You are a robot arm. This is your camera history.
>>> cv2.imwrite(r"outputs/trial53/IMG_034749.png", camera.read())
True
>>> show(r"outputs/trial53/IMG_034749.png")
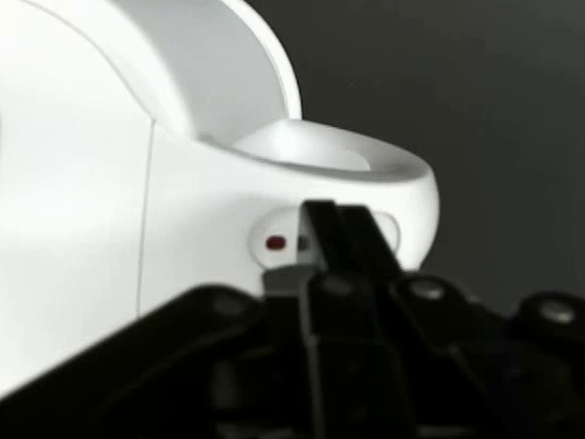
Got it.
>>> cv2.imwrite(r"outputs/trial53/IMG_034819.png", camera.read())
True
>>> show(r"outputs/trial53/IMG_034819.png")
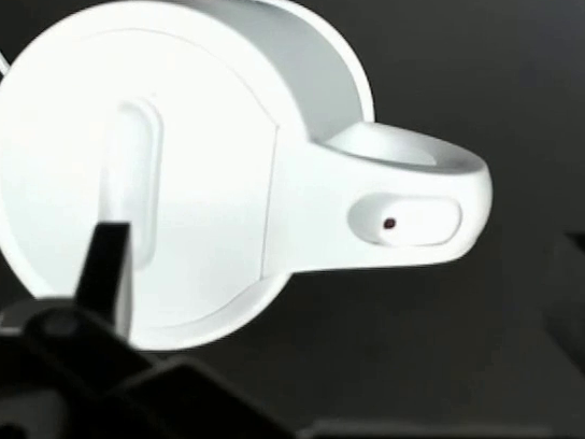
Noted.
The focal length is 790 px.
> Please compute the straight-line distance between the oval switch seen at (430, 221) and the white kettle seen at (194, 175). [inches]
3.1
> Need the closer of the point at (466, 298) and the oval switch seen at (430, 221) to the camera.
oval switch seen at (430, 221)
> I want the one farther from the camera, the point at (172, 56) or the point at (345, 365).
point at (345, 365)
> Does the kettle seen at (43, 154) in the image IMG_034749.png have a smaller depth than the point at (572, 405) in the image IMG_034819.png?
yes
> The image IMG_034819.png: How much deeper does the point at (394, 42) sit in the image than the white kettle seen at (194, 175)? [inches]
6.1
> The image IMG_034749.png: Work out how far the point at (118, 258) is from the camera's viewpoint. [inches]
7.4
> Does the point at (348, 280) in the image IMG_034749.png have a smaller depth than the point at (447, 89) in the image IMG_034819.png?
yes
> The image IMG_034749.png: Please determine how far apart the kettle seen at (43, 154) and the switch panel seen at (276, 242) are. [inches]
2.4
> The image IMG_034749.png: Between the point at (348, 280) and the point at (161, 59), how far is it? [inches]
3.1
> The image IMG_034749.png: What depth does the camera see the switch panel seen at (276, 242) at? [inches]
7.4
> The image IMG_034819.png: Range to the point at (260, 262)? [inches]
10.3
